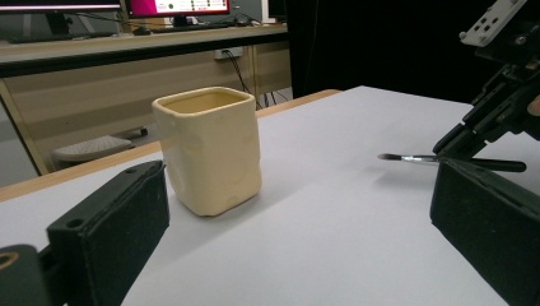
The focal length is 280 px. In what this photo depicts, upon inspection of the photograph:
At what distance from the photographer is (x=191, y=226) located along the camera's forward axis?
10.53 inches

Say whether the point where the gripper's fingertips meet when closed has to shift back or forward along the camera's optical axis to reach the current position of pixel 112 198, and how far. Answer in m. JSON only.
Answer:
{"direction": "back", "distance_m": 0.047}

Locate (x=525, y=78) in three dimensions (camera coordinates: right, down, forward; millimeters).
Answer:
(220, -64, 237)

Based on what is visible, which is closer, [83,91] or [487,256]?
[487,256]

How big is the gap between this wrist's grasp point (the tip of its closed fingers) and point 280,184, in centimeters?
21.6

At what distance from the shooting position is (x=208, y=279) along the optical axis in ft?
0.691

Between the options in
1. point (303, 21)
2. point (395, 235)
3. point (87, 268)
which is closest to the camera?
point (87, 268)

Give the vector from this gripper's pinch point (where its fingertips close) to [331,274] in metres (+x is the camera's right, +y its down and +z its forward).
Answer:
(0.037, 0.085, 0.096)

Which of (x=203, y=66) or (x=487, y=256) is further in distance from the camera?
(x=203, y=66)

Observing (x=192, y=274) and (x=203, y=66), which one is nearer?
(x=192, y=274)

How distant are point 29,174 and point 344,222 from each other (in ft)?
4.625

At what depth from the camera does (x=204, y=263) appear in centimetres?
22.6

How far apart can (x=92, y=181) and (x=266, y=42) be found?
47.56 inches

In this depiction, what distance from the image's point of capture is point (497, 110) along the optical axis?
0.255m

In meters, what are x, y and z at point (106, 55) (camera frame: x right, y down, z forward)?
(-0.572, -0.340, 0.955)

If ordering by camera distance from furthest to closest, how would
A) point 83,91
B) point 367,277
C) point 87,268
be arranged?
point 83,91, point 367,277, point 87,268

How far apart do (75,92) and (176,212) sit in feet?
4.025

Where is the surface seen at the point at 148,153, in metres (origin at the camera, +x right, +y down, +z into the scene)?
(-0.202, 0.001, 0.456)

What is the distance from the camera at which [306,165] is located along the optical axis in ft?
1.194

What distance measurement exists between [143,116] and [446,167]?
1.522 m

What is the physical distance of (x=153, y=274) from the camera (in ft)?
0.713

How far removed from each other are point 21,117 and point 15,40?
403 mm

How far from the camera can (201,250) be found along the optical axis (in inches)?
9.39

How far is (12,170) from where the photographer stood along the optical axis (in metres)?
1.114

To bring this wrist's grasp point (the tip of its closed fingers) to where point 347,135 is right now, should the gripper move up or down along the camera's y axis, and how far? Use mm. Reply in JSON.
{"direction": "up", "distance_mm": 35}

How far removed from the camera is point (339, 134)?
1.476ft

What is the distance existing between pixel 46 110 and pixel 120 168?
1.083m
